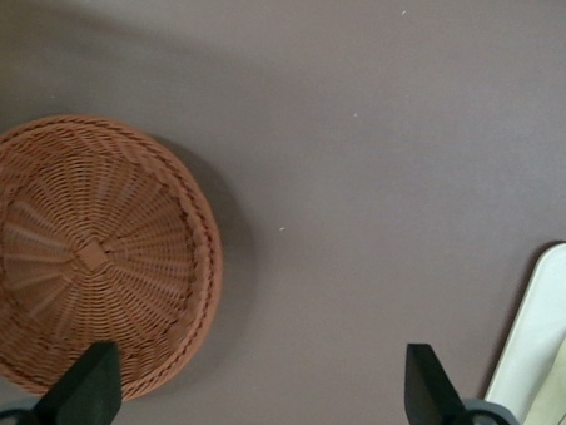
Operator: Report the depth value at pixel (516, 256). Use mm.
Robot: 497 millimetres
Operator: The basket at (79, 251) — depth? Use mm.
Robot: 528 millimetres
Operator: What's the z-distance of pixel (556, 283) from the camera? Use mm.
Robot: 494 millimetres
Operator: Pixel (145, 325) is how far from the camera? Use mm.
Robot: 532 millimetres
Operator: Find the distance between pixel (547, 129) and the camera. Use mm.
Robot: 479 millimetres
